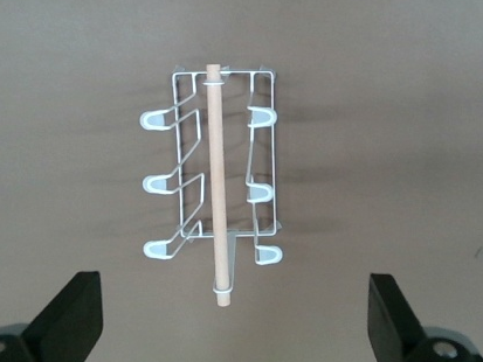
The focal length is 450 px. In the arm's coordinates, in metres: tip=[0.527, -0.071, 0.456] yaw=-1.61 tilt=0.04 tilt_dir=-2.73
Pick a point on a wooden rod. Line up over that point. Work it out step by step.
Wooden rod: pixel (214, 69)
Spot straight below the gripper: (250, 134)
Error right in the picture ≈ -0.029 m
Error up in the picture ≈ 0.087 m
Picture right, in the arm's axes = (cos(yaw), sin(yaw)) = (cos(-1.61), sin(-1.61)) = (-0.039, -0.999)
Picture up, in the arm's axes = (-sin(yaw), cos(yaw)) = (0.999, -0.039)
Move = error right × picture right + error up × picture up = -0.029 × (-0.039, -0.999) + 0.087 × (0.999, -0.039) = (0.088, 0.026) m
New position = tip + move = (0.527, -0.071) + (0.088, 0.026) = (0.615, -0.045) m
Length of the move = √(0.088² + 0.026²) = 0.092 m
Lined up before moving (within 0.02 m)? 0.092 ≥ 0.02, so no
